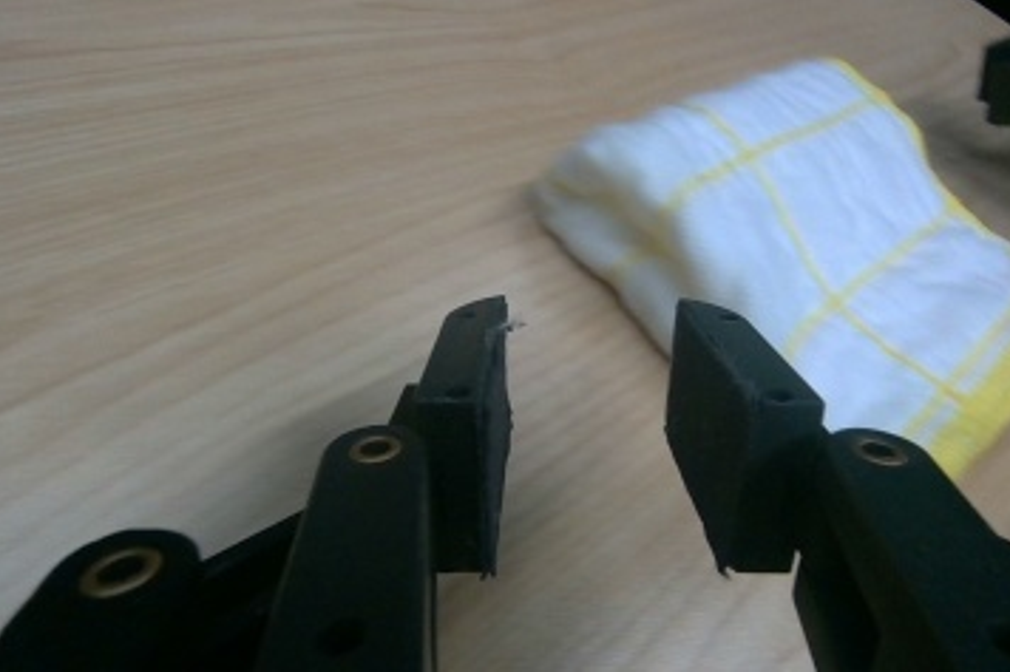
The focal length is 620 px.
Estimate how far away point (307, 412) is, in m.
0.129
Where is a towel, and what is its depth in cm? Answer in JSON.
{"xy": [761, 202], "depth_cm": 16.1}
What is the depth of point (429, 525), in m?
0.061
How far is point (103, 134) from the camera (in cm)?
15.6
